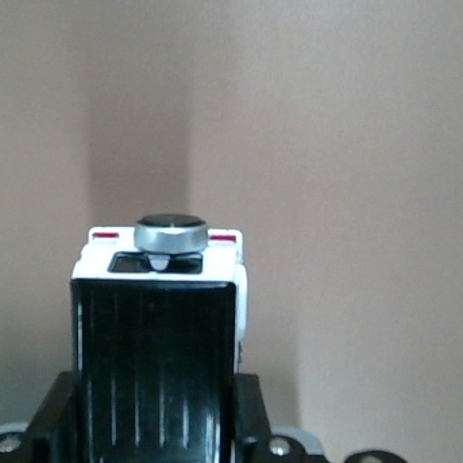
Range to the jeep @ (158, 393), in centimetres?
~15.2 centimetres.
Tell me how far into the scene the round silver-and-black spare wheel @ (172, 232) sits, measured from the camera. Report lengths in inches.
~6.4 inches.
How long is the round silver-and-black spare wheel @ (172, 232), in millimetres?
~23 millimetres.
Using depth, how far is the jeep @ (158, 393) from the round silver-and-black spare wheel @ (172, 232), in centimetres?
~4.8 centimetres.
